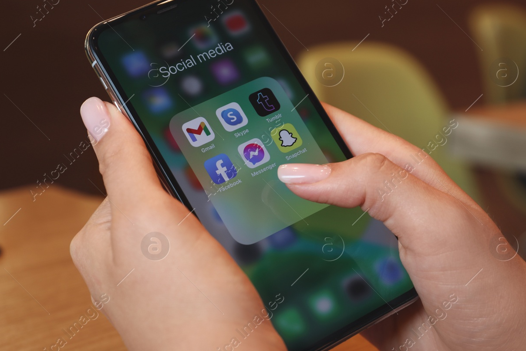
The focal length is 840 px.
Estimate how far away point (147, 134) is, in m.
0.298
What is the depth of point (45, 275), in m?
0.370
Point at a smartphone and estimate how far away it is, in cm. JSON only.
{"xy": [238, 153], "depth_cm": 30.5}
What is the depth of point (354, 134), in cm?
32.9
